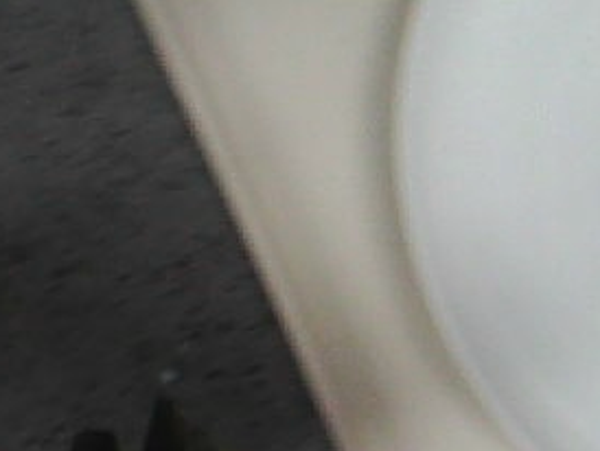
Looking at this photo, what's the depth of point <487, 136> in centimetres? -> 24.4 centimetres.
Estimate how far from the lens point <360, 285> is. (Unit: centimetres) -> 24.2 centimetres.
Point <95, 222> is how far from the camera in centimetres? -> 23.6 centimetres.
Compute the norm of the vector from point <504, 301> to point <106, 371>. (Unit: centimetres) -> 8.8 centimetres.
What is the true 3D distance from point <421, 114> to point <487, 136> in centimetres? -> 2.0 centimetres.
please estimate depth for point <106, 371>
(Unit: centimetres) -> 23.3 centimetres.
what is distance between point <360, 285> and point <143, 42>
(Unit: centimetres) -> 7.3 centimetres.
